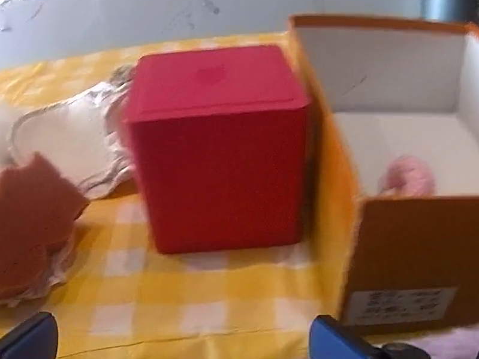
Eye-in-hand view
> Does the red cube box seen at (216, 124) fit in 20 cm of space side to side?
Yes.
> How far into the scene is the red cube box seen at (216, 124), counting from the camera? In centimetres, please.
Somewhere near 26.8 cm.
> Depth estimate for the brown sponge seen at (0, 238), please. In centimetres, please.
29.1 cm.
